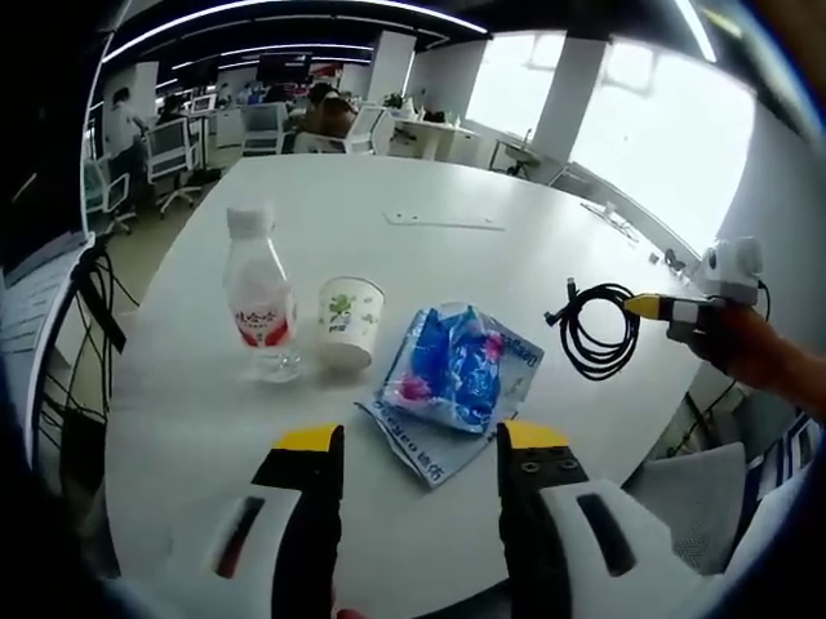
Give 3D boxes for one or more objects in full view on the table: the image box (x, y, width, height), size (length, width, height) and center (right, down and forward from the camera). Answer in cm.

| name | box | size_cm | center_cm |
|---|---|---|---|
| clear plastic bottle | [223, 208, 78, 175] | [5.0, 2.2, 16.9] | [-11.3, 0.9, 18.8] |
| white paper cup | [319, 276, 66, 95] | [7.5, 6.3, 6.1] | [-6.5, 2.0, 26.9] |

